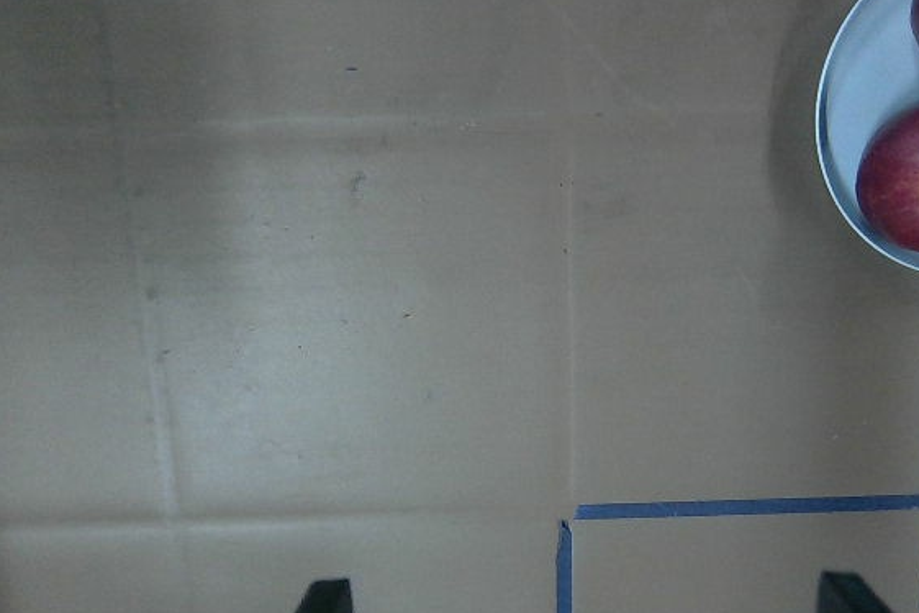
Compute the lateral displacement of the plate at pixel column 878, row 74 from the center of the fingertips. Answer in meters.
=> 0.183 meters to the right
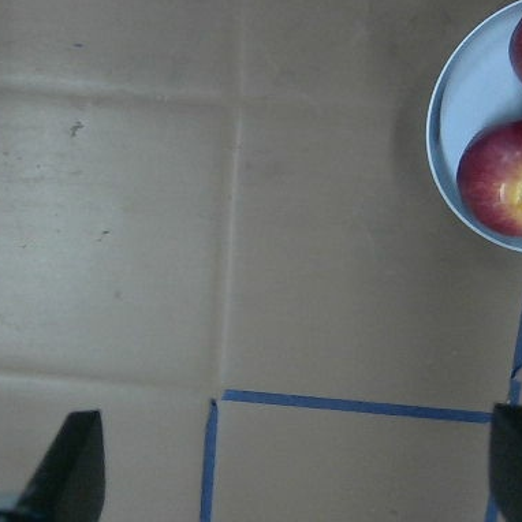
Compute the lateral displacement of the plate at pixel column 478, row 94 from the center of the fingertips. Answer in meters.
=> 0.151 meters to the right
